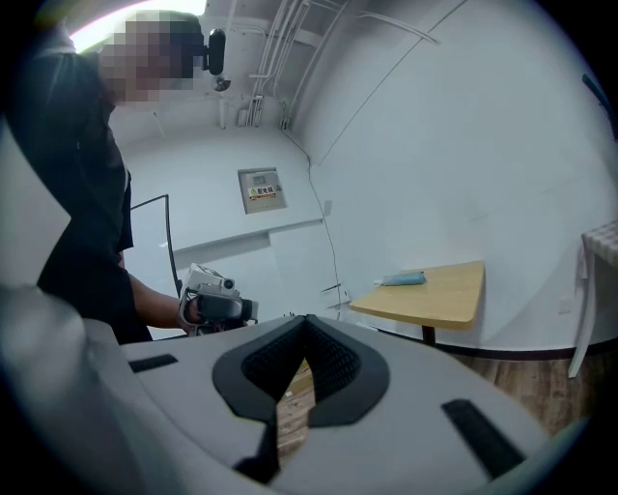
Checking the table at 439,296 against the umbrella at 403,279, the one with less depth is the table.
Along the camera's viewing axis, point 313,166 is 1.77 m out.
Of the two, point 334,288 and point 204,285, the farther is point 334,288.
